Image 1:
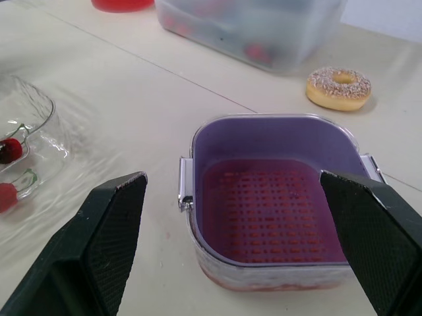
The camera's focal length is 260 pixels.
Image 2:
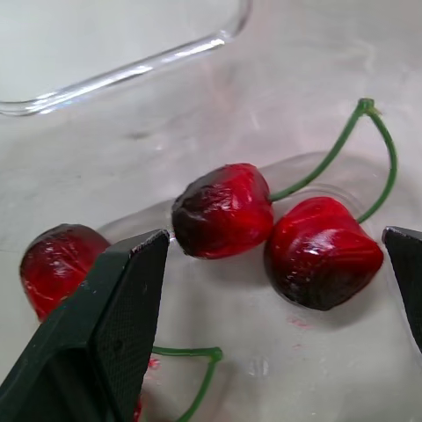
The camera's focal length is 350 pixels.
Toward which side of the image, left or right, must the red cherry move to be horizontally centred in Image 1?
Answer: right
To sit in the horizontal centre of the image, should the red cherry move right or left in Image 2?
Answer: left
